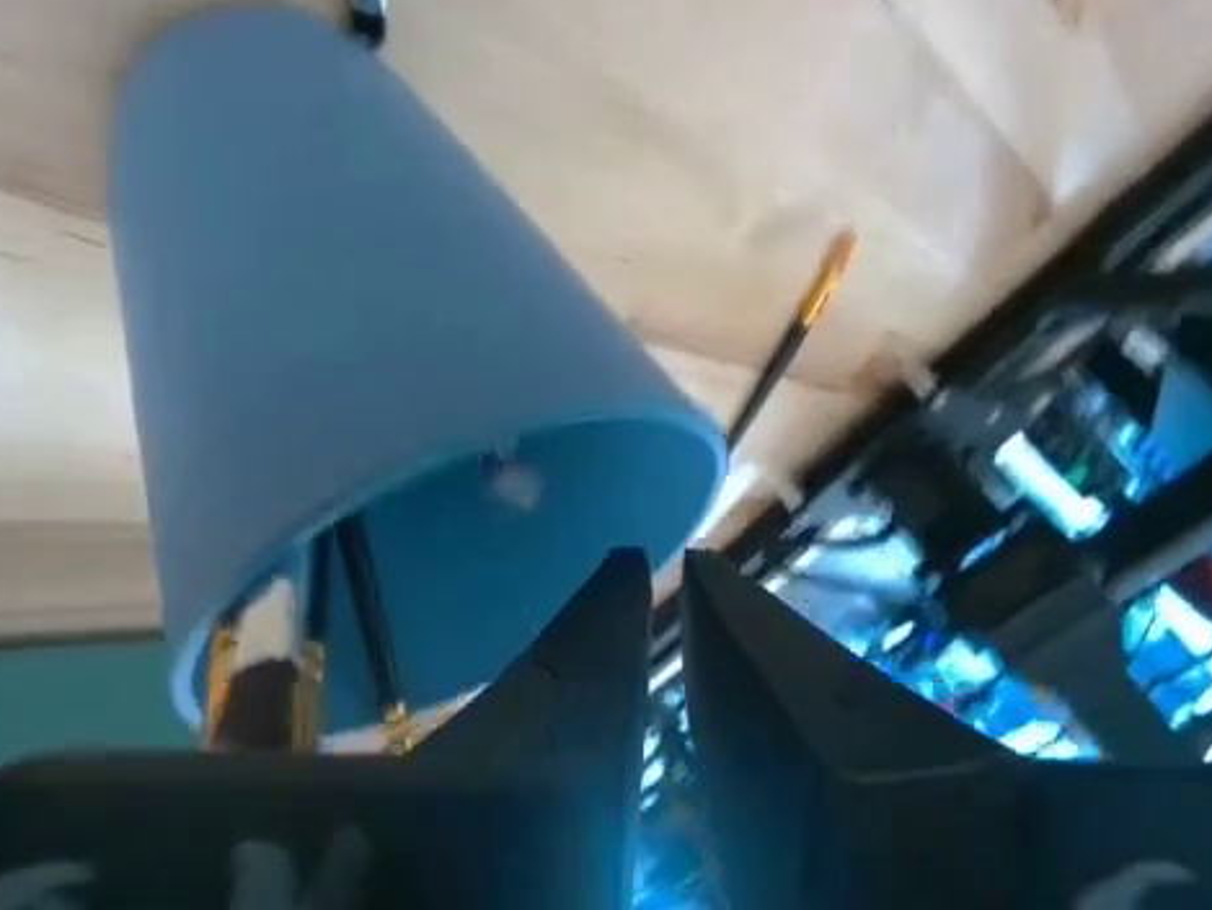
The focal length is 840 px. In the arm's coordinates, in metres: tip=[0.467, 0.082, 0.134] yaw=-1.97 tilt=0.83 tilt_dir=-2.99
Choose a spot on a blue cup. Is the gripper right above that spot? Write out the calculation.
Blue cup: at (370, 368)
Spot straight below the gripper: (318, 44)
Offset right in the image ~ -0.023 m (as if seen from straight overhead; perspective puts the point's pixel right of the landing spot)
Offset up in the image ~ 0.025 m (as if seen from straight overhead; perspective puts the point's pixel below the landing spot)
Image right, in the arm's axes = (cos(yaw), sin(yaw)) = (cos(-1.97), sin(-1.97)) = (-0.389, -0.921)
Image up, in the arm's axes = (-sin(yaw), cos(yaw)) = (0.921, -0.389)
Move = offset right * image right + offset up * image up = -0.023 * (-0.389, -0.921) + 0.025 * (0.921, -0.389) = (0.032, 0.011) m
New position = tip + move = (0.467, 0.082) + (0.032, 0.011) = (0.499, 0.093) m
Distance to move = sqrt(0.032**2 + 0.011**2) = 0.034 m
Lined up (within 0.02 m)? 0.034 >= 0.02, so no
